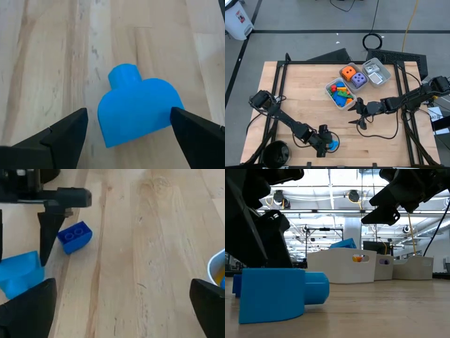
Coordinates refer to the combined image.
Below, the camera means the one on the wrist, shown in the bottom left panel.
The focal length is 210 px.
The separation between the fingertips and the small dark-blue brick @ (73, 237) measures 8 inches.
